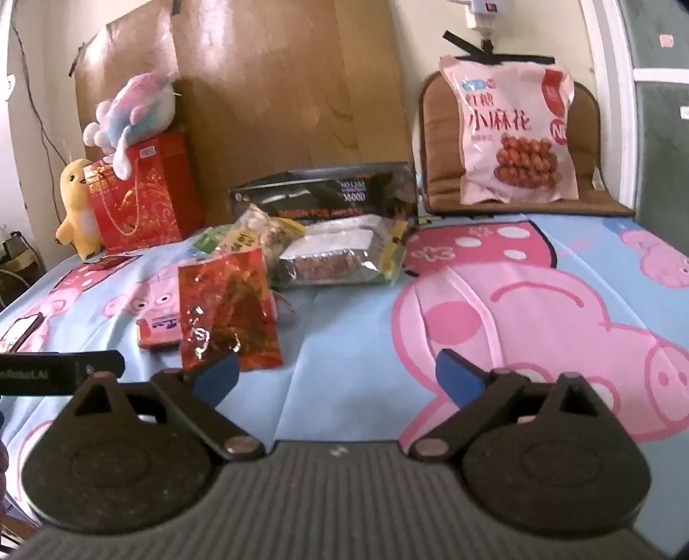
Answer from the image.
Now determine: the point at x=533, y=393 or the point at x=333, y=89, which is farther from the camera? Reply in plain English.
The point at x=333, y=89 sits farther back.
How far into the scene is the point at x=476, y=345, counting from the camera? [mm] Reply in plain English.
I'd say 180 mm.
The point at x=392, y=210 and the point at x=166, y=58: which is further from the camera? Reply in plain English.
My answer is the point at x=166, y=58.
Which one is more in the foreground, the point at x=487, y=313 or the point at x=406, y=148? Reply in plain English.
The closer one is the point at x=487, y=313.
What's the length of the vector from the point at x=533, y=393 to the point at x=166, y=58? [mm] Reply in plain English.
It comes to 720 mm.
